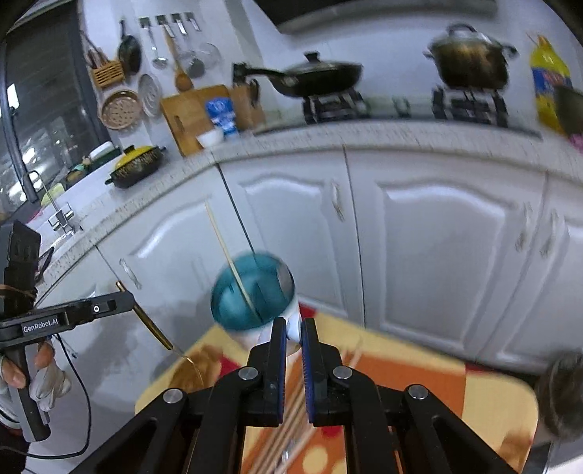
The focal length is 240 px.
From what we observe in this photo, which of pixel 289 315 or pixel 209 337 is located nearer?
pixel 289 315

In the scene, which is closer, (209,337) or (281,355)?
(281,355)

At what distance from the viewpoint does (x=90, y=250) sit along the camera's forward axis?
18.39 inches

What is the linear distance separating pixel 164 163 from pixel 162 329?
0.74 metres

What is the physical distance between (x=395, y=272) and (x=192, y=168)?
65.9cm

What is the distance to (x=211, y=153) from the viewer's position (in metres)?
0.72

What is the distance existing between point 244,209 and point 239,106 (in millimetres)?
500

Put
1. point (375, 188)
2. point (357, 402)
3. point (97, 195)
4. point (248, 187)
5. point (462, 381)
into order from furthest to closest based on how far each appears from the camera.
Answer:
point (97, 195) > point (248, 187) > point (375, 188) > point (462, 381) > point (357, 402)

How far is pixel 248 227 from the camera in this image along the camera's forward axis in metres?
0.89

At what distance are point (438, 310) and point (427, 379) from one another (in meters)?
0.41

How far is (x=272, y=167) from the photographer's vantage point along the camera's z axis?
0.65 m

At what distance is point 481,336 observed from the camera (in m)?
0.52

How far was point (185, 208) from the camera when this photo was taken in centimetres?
70.3

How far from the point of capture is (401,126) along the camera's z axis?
0.38 m

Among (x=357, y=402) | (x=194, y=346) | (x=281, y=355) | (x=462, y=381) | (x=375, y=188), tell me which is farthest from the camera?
(x=375, y=188)

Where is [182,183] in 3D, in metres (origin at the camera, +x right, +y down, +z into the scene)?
(-0.329, -0.170, 0.679)

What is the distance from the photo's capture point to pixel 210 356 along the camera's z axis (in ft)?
1.26

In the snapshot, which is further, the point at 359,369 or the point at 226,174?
the point at 226,174

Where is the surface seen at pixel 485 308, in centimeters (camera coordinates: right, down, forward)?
(51.8, 17.1, 47.4)

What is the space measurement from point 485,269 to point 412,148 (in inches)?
12.83

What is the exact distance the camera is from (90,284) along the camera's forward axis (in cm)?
47.3

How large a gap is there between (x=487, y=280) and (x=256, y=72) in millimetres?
766

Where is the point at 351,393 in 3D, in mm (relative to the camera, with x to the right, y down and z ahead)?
(19, 48, 63)
